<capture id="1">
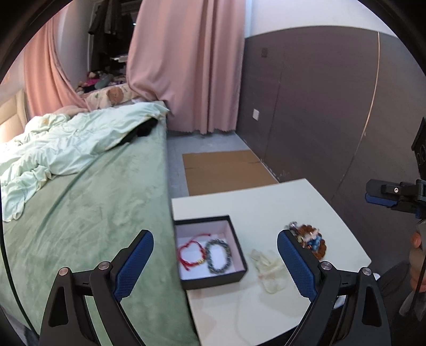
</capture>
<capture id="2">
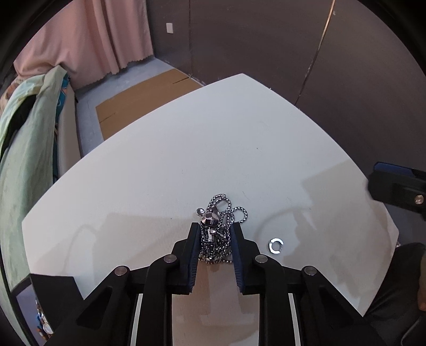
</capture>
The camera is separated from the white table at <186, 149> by one hundred fifty-eight millimetres.
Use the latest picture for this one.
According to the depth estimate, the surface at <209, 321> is ninety-five millimetres from the camera.
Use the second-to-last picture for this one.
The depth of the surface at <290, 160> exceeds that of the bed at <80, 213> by seven hundred twenty-two millimetres.
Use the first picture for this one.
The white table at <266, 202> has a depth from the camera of four hundred fifteen millimetres.
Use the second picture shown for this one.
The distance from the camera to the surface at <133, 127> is one hundred seventy-one millimetres.
